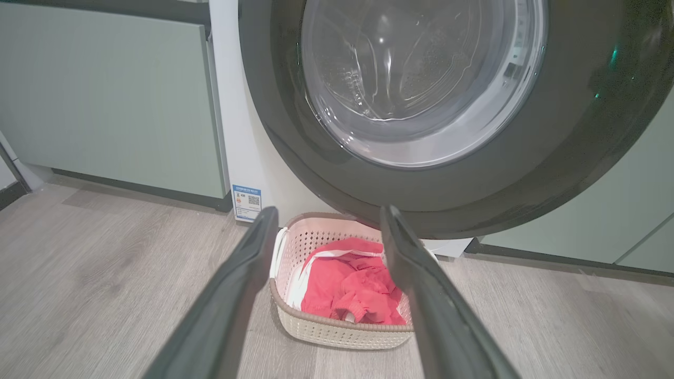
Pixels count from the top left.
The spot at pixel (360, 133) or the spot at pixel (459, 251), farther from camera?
the spot at pixel (459, 251)
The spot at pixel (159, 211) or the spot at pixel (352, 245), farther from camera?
the spot at pixel (159, 211)
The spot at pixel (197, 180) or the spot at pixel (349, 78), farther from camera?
the spot at pixel (197, 180)
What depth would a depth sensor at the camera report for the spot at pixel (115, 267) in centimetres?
around 57.7 cm
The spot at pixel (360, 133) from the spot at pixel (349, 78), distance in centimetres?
around 10.3 cm
